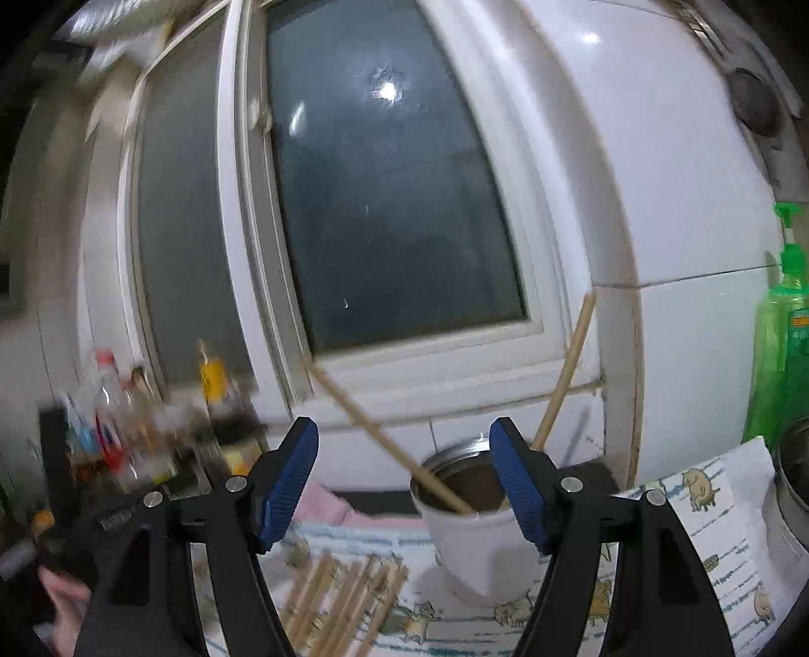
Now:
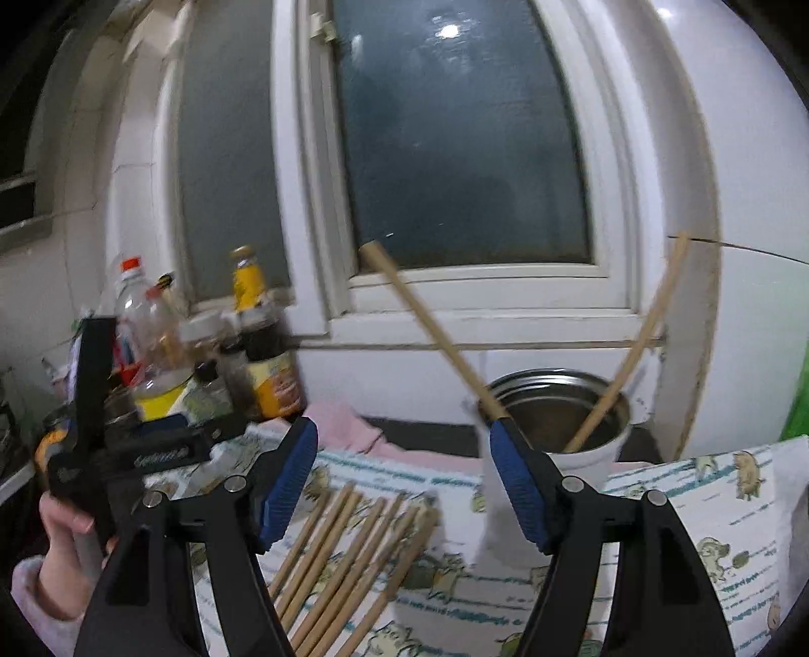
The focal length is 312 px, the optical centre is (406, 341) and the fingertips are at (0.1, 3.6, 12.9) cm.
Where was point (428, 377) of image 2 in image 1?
[385, 451]
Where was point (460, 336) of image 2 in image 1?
[408, 410]
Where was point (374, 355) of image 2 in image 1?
[333, 435]
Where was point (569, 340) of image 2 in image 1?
[511, 400]
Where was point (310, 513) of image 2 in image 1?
[295, 579]
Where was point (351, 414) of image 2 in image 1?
[322, 490]
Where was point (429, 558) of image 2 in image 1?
[402, 608]
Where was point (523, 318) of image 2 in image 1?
[467, 384]
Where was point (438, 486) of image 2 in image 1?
[405, 546]
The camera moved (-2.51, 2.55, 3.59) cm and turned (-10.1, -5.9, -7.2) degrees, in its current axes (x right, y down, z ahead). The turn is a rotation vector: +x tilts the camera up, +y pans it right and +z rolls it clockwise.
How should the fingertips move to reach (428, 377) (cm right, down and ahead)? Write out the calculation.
In image 1: (385, 451)
Lens distortion: too large to triangulate
Depth by eye ≈ 37.9 cm
Right of the camera = (x − centre x) × depth / focal length = (428 − 406) × 37.9 / 312 = 2.7 cm
Down from the camera = (y − centre y) × depth / focal length = (377 − 341) × 37.9 / 312 = 4.4 cm
Offset = (right, down, depth) − fingertips = (2.7, 4.4, 37.9) − (0.1, 3.6, 12.9) = (2.6, 0.8, 25.0) cm
Would closing now pinch that exact spot? no
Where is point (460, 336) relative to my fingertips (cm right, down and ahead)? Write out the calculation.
In image 1: (408, 410)
Lens distortion: small
With the camera's turn undone = (408, 410) rotated by (10.1, 5.9, 7.2) degrees = (435, 356)
Disparity in x = 435 − 460 = -25 px
Pixels from centre = 435 − 406 = 29 px
Depth = (focal length × move right − pixels from centre × move ahead) / disparity = (312 × (-2.51) − 29 × 3.59) / (-25) = (-783.12 − 104.11) / (-25) = -887.23 / (-25) = 35.5 cm
Right of the camera = (x − centre x) × depth / focal length = (460 − 406) × 35.5 / 312 = 6.1 cm
Down from the camera = (y − centre y) × depth / focal length = (336 − 341) × 35.5 / 312 = -0.6 cm
Offset = (right, down, depth) − fingertips = (6.1, -0.6, 35.5) − (0.1, 3.6, 12.9) = (6.0, -4.2, 22.6) cm
Would closing now pinch that exact spot? no
